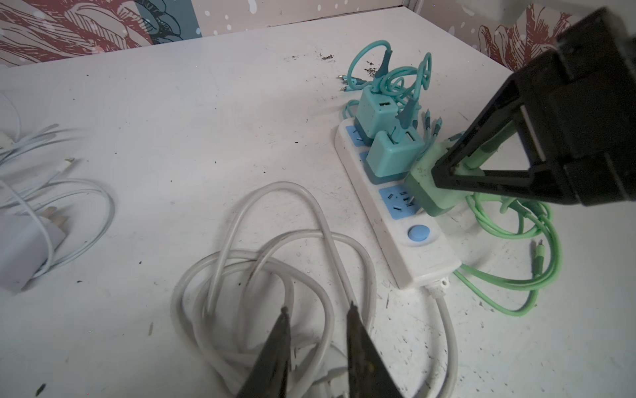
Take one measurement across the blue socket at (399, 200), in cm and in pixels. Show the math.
Real size ≈ 3.2 cm
Edges: (392, 186), (408, 216)
Size in the image = √((408 - 392)² + (216 - 186)²) = 34 px
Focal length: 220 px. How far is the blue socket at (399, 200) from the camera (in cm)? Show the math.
Distance from the camera = focal length × real size / size in the image = 220 × 3.2 / 34 = 20.7 cm
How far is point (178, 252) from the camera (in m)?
0.201
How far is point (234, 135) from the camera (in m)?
0.285
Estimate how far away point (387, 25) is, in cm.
51.9
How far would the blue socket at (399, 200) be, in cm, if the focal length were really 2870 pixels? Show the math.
Distance from the camera = focal length × real size / size in the image = 2870 × 3.2 / 34 = 270.1 cm
